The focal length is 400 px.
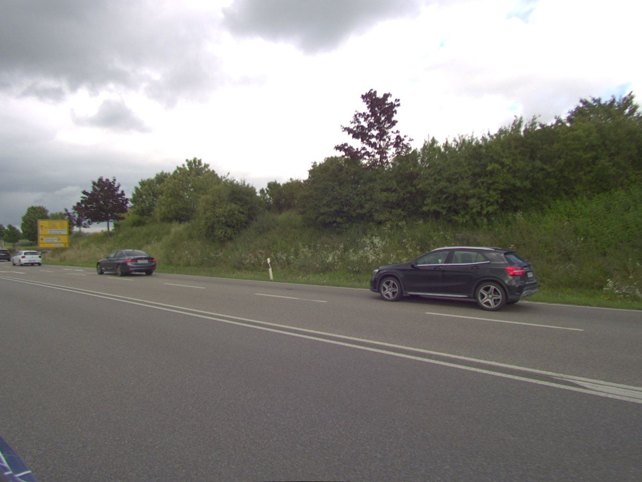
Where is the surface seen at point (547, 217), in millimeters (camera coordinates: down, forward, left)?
(-941, 17087, -9449)

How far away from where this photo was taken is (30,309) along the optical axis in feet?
31.3

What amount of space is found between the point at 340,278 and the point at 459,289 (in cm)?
916

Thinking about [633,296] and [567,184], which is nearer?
[633,296]

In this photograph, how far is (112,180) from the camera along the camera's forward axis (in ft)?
166

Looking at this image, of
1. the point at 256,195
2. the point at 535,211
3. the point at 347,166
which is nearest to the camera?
the point at 535,211

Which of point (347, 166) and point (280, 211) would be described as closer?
point (347, 166)

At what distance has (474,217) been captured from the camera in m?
18.9

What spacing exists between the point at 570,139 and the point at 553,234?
13.1 feet

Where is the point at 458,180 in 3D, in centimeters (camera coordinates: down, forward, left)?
(-267, 1847, -625)

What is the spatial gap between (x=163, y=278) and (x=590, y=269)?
61.1 feet

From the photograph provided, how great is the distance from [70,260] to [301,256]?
3712cm

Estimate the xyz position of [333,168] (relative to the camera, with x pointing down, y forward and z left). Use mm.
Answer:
(-4074, 23369, -705)

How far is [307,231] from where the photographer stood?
25.4 meters

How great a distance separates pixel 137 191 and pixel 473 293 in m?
57.7

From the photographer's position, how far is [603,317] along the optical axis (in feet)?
28.9

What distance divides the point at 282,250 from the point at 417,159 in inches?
361

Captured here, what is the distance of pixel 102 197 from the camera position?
48373 millimetres

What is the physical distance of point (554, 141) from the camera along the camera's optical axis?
17.3m

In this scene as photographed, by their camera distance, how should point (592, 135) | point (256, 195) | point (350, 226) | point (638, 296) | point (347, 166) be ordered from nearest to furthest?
point (638, 296) → point (592, 135) → point (350, 226) → point (347, 166) → point (256, 195)

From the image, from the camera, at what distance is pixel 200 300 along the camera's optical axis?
1156cm

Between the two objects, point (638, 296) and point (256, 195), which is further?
point (256, 195)

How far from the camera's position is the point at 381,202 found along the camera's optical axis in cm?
2137
